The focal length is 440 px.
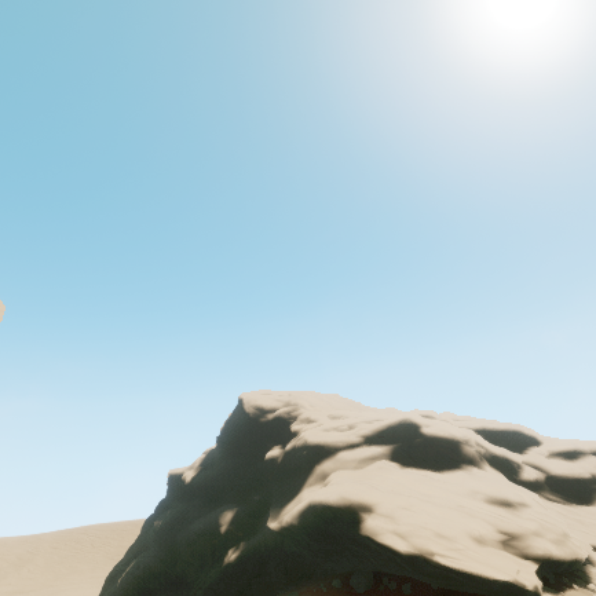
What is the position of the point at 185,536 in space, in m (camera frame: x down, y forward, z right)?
(20.56, 35.33, -9.76)

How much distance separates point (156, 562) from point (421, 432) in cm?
2517

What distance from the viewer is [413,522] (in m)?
23.2

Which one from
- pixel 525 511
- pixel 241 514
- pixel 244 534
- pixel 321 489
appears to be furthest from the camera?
pixel 241 514

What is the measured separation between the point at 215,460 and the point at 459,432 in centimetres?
2700

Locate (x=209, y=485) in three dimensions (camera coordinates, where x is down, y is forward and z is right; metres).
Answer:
(19.15, 42.41, -9.06)

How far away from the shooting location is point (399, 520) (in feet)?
77.5

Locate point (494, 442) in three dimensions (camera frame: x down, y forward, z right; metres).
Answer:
(11.90, 36.69, 15.51)

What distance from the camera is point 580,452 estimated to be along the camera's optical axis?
36294 millimetres

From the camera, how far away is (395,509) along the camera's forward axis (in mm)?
24620

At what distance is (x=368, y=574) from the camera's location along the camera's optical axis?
23.4m

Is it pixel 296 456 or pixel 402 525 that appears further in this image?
pixel 296 456

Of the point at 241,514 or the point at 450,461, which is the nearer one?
the point at 450,461

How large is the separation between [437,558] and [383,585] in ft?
14.6

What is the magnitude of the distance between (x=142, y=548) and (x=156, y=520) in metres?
3.92

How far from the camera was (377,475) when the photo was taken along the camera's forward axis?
2912cm

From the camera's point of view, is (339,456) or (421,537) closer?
(421,537)

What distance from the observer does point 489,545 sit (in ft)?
72.8

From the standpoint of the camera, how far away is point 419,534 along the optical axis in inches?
873

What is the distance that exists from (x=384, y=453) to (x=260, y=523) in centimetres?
1087

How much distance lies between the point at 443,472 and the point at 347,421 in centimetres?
1084

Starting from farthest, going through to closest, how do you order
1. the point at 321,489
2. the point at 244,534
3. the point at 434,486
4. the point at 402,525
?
the point at 244,534, the point at 321,489, the point at 434,486, the point at 402,525

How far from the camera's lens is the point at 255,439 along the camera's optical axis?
142 ft
